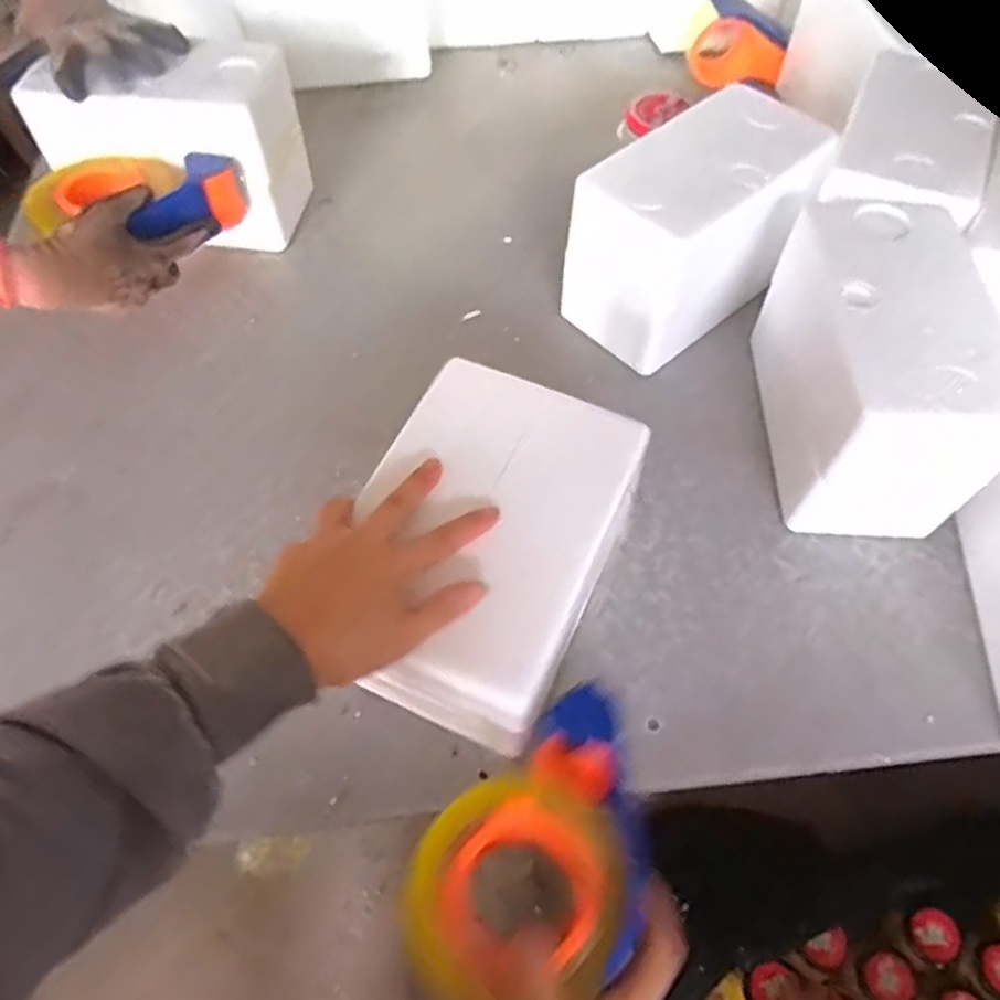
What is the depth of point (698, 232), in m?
0.60
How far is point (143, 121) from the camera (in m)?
0.66
